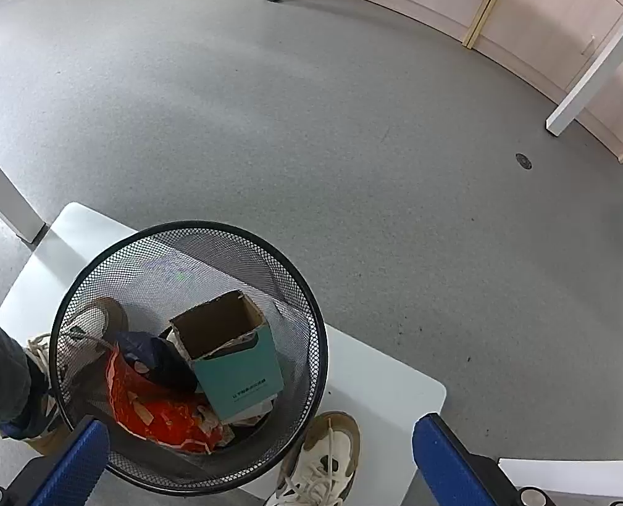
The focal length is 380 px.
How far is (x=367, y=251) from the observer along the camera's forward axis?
61.2cm

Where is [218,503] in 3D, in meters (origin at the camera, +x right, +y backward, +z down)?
(-0.112, -0.404, 0.320)

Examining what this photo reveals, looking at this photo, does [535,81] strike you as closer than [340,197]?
No

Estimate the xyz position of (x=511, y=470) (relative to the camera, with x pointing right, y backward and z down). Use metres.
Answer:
(0.320, -0.454, 0.309)

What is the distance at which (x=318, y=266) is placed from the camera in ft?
1.912

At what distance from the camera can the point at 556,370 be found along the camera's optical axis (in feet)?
1.958

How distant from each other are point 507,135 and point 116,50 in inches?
39.30

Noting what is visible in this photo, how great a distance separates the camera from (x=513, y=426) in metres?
0.531

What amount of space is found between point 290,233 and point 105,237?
11.44 inches

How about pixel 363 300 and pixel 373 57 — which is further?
pixel 373 57

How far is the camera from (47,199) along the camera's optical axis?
1.816 feet

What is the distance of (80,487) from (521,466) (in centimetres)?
58.6

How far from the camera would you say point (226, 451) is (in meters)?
0.393

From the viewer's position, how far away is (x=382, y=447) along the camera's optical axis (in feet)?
1.549

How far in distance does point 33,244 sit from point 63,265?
3.28 inches

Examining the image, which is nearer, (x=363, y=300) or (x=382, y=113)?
(x=363, y=300)

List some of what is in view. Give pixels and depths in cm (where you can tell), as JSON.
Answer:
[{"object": "teal box", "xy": [239, 362], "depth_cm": 33.9}, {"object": "mesh bin", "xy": [304, 312]}, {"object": "red wrapper", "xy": [162, 418], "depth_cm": 31.7}]

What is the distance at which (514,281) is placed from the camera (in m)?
0.656
